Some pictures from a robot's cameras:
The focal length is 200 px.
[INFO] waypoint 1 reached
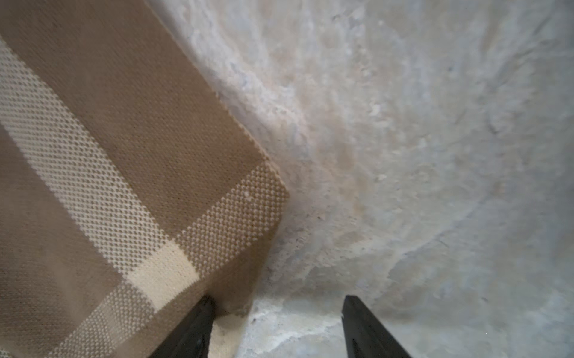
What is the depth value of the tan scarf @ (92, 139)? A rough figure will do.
Depth: 8 centimetres.
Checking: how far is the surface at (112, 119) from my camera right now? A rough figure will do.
Estimated at 8 centimetres.
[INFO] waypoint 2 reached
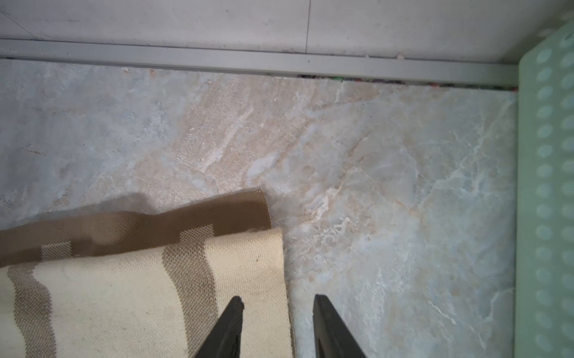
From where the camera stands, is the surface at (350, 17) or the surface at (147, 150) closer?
The surface at (350, 17) is the nearer one.
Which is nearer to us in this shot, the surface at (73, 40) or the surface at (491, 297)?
The surface at (491, 297) is nearer the lens.
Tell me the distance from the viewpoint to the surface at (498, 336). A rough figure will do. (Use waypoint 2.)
I'd estimate 17 centimetres.
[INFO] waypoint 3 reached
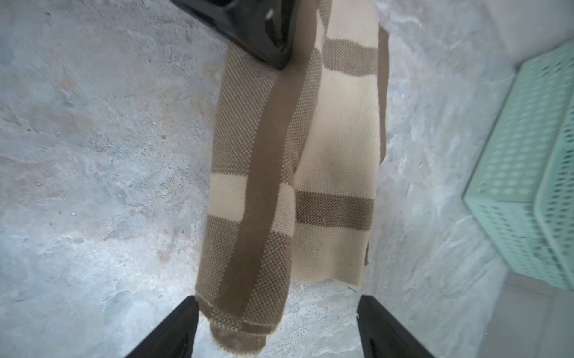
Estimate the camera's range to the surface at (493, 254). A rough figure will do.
Close to 38 centimetres.
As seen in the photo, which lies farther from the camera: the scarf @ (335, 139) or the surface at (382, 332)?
It would be the scarf @ (335, 139).
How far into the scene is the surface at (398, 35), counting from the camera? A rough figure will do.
That's 28 centimetres.
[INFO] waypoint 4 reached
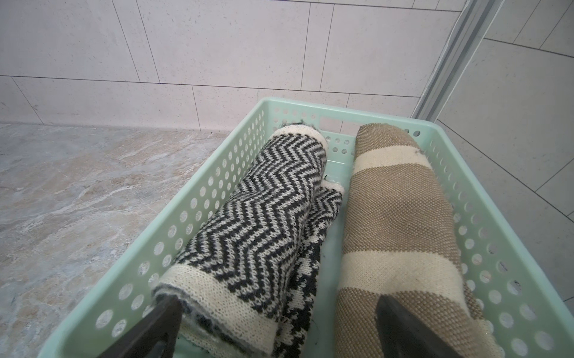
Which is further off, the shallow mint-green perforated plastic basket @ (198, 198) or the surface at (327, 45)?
Farther: the surface at (327, 45)
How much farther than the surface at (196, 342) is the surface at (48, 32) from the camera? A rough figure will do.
Roughly 20 centimetres.
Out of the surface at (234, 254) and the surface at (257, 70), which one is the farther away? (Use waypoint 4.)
The surface at (257, 70) is the farther one.
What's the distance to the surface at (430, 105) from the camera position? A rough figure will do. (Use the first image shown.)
Estimated at 9 centimetres.
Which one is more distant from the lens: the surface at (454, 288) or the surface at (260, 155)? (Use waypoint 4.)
The surface at (260, 155) is the more distant one.
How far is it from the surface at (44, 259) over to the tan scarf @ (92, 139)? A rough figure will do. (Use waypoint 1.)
It's about 6 centimetres.
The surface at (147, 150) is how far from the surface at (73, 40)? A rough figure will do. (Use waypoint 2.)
approx 15 centimetres
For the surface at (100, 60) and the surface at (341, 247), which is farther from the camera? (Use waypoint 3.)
That's the surface at (341, 247).
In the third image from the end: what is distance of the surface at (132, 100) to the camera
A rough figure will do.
The camera is 21 centimetres from the surface at (132, 100).
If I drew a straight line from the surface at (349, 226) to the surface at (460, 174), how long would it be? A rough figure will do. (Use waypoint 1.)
5 centimetres or so.
